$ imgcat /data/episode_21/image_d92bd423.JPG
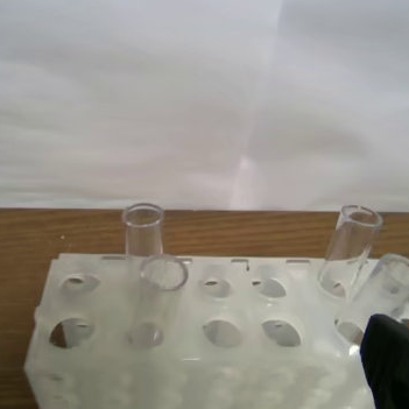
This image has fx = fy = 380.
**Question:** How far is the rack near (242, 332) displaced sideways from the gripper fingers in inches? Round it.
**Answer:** Right 1 inch.

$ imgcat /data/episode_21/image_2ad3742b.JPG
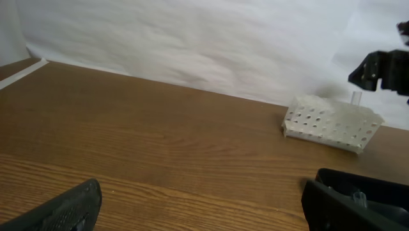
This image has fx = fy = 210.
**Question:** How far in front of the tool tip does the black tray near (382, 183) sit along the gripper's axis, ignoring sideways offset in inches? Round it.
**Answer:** About 8 inches.

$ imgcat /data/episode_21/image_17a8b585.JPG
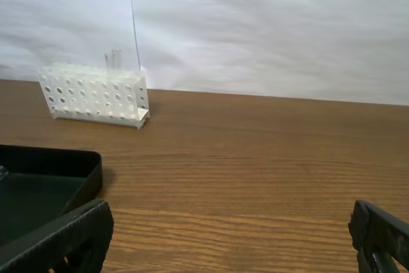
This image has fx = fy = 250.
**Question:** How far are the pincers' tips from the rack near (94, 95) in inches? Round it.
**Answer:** About 17 inches.

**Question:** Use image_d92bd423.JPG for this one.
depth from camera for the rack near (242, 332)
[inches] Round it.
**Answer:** About 7 inches.

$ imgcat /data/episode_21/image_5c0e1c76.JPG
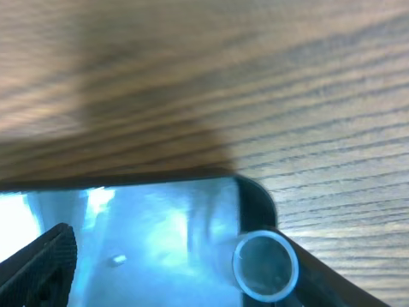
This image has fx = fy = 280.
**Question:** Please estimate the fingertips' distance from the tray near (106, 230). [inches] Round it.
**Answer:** About 4 inches.

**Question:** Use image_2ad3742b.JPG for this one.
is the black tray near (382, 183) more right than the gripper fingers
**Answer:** Yep.

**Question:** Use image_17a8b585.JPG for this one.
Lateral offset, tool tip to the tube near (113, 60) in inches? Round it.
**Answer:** Left 9 inches.

